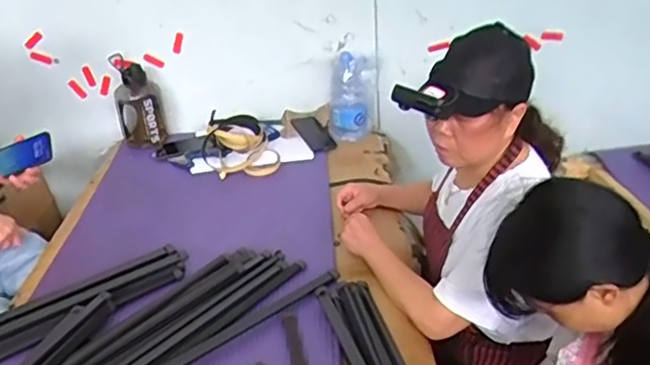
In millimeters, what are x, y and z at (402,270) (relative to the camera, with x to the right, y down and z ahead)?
(149, 169, 1168)

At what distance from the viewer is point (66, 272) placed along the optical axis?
55.00 inches

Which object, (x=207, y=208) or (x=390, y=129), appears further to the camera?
(x=390, y=129)

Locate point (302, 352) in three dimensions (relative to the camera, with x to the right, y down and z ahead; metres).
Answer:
(-0.038, 0.280, 1.001)

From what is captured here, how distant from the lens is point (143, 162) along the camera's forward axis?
66.94 inches

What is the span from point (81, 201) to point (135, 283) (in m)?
0.51

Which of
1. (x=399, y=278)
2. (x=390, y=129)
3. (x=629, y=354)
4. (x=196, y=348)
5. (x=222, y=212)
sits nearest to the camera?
(x=629, y=354)

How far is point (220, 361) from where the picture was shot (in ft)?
3.34

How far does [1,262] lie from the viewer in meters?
1.35

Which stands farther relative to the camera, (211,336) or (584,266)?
(211,336)

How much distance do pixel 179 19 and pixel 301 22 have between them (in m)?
0.35

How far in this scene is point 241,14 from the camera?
1730 millimetres

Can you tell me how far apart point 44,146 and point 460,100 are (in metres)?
0.97

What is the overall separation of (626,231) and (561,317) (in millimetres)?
150

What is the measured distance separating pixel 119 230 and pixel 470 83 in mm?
949

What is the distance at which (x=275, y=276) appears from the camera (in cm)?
118.7

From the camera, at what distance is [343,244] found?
127.6 centimetres

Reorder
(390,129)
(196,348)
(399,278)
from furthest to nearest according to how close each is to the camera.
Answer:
(390,129)
(399,278)
(196,348)

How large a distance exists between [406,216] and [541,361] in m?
0.45

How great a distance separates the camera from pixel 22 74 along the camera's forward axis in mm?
1824

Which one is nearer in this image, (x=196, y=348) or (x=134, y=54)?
(x=196, y=348)

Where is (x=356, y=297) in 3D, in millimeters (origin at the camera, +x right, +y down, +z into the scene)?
(57, 209, 1106)

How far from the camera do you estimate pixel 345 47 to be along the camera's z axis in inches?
69.85
